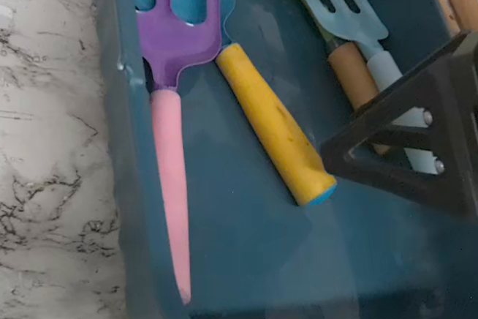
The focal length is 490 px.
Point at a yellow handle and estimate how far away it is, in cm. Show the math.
Location: (286, 144)
Edges: (223, 50), (322, 200)
Size in pixels = √((322 − 223)² + (200 − 50)²) = 180 px
True size ≈ 10.2 cm
Distance from the camera = focal length × true size ÷ size in pixels = 490 × 10.2 ÷ 180 = 27.8 cm
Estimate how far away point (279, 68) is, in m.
0.34
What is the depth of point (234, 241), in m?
0.26
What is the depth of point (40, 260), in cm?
21.1
